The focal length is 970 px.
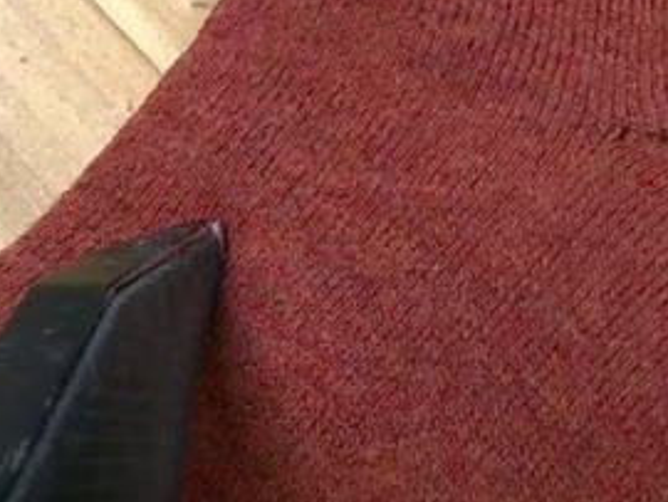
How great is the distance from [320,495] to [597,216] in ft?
0.129

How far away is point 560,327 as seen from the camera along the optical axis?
3.90 inches

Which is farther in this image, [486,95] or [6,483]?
[486,95]

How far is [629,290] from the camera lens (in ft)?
0.320

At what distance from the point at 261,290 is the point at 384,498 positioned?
2.5cm

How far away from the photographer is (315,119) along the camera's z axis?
0.374 feet

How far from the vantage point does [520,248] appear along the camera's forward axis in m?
0.101

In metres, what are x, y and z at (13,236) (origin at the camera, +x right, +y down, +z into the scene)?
(-0.039, -0.002, 0.125)

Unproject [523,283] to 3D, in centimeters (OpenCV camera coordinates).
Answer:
(2.0, 0.3, 10.1)

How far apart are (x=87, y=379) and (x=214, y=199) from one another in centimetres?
4.2

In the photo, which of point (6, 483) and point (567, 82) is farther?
point (567, 82)

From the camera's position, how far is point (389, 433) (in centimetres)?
9.8

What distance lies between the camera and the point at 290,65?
11.8 centimetres

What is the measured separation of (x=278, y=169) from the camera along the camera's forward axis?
0.368 ft

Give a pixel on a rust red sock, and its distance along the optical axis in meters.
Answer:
(575, 374), 0.097 meters

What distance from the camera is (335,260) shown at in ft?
0.347

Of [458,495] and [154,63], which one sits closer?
[458,495]
